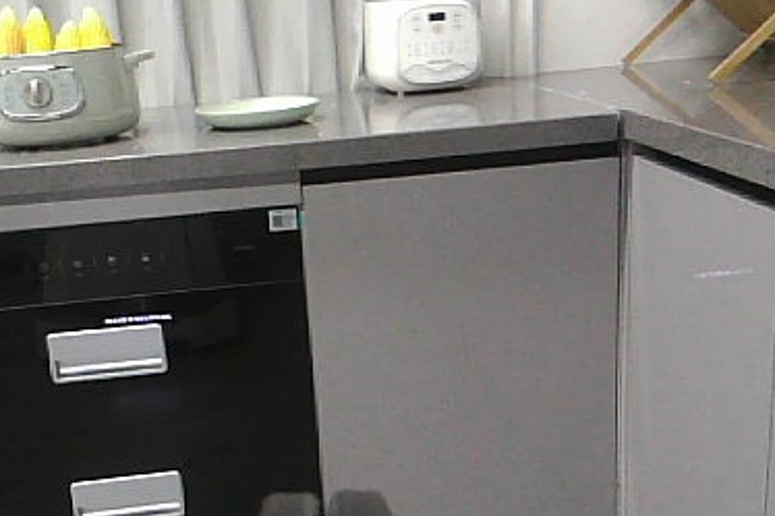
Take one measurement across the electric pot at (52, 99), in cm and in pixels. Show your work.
Physical size ~ 12.8 cm
Opposite edges: (50, 52), (55, 143)
Size in the image = sqrt((55 - 50)**2 + (143 - 52)**2) = 91 px
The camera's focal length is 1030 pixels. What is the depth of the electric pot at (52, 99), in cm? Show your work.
Distance = focal length * physical size / size in the image = 1030 * 12.8 / 91 = 144.9 cm
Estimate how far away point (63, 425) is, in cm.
153.5
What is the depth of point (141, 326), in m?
1.50
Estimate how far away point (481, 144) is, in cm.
144.5
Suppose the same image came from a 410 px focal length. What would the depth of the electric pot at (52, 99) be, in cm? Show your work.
Distance = focal length * physical size / size in the image = 410 * 12.8 / 91 = 57.7 cm
